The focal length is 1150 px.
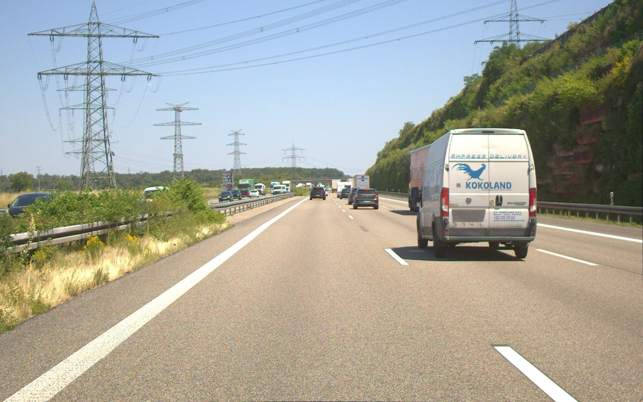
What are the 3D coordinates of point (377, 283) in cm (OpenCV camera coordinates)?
(91, 135, 1800)

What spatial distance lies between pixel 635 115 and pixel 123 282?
48.6m

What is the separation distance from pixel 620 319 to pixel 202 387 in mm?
6406

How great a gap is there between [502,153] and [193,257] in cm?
673

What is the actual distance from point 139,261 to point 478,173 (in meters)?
6.77

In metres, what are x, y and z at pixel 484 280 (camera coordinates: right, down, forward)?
(2.66, 1.35, 18.52)

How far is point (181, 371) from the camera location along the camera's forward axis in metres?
9.31

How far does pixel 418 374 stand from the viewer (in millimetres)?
9304

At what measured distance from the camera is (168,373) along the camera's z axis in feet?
30.0

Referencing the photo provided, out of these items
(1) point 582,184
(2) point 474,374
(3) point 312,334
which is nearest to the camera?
(2) point 474,374

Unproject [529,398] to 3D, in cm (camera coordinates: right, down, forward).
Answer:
(152, 144, 830)

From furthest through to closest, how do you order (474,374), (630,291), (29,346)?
1. (630,291)
2. (29,346)
3. (474,374)

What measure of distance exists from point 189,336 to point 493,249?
13.2m

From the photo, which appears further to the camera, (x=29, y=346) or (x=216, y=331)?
(x=216, y=331)

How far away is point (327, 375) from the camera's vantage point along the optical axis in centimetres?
918

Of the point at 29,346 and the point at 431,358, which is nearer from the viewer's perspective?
the point at 431,358

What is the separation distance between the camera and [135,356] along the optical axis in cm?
1021

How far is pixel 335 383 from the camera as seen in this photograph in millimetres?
8760

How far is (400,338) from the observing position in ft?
37.6

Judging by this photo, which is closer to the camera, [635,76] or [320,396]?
[320,396]

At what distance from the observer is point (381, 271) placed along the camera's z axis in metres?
20.6

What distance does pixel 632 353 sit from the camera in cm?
1062

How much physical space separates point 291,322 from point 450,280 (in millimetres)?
6471
